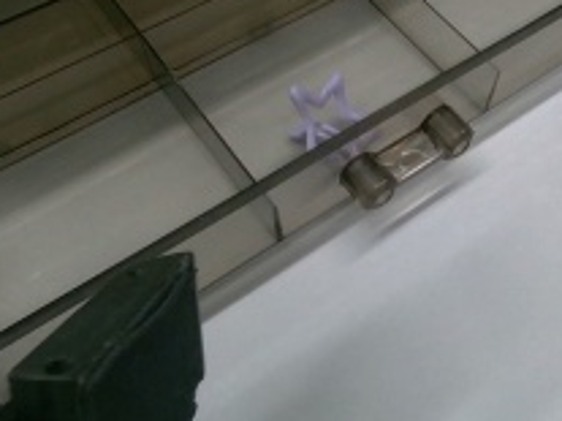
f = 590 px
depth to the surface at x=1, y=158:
17.3 cm
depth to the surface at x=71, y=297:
10.8 cm
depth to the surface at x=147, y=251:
11.6 cm
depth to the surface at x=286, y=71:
18.5 cm
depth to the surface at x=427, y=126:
14.7 cm
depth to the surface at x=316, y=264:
15.1 cm
